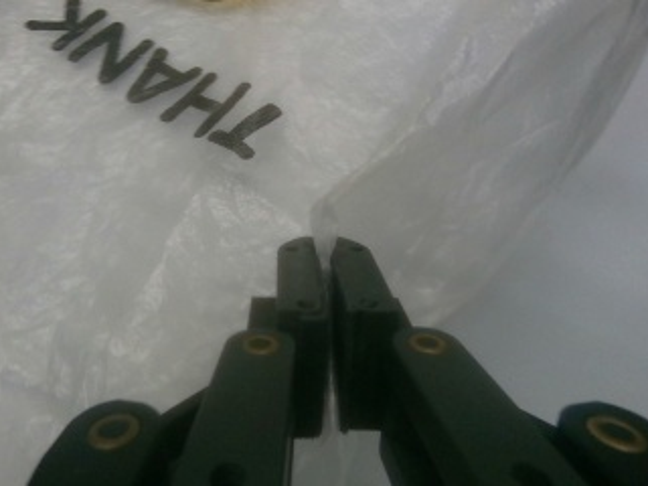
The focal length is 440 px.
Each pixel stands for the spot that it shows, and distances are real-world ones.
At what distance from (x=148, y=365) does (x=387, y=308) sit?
80mm

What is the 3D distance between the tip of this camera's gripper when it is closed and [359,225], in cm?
3.9

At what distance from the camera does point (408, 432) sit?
6.6 centimetres

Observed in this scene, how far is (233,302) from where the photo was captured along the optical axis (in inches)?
5.36

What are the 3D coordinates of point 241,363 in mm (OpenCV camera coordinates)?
(-12, 18, 65)

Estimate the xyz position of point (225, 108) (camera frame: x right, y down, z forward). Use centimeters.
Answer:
(-3.9, -5.3, 17.1)

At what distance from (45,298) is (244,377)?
0.10 m

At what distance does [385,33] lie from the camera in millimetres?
186

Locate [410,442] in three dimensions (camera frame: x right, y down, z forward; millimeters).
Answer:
(12, 29, 65)

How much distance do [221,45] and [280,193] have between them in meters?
0.07

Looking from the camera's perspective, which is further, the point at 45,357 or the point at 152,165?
the point at 152,165

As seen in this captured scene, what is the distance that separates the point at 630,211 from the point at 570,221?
0.069ft

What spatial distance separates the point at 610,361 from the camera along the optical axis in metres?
0.14

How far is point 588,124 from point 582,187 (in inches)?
1.10

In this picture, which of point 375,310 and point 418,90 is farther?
point 418,90

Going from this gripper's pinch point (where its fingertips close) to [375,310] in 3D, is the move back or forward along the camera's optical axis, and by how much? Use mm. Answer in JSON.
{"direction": "back", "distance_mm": 37}

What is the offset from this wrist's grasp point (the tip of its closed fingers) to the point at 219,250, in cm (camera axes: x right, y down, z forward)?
(-3.3, -0.4, 3.4)

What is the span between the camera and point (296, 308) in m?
0.08

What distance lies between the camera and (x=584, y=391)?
139 millimetres

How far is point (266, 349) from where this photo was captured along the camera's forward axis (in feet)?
0.23

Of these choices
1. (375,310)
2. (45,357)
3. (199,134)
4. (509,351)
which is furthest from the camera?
(199,134)

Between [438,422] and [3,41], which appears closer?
[438,422]

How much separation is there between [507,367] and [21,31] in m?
0.23

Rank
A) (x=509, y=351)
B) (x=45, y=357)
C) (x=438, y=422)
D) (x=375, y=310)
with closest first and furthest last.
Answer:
(x=438, y=422) < (x=375, y=310) < (x=45, y=357) < (x=509, y=351)

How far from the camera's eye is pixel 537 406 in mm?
137

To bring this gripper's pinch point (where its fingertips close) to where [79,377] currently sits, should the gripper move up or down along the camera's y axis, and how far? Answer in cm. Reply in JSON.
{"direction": "down", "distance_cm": 3.1}

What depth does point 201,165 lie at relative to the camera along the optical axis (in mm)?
161
